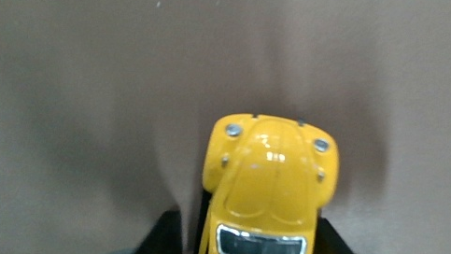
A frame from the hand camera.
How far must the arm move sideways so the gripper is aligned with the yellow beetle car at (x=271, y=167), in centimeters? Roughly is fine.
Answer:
1 centimetre to the right.
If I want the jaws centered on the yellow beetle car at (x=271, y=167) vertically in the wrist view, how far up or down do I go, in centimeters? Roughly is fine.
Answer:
4 centimetres up.
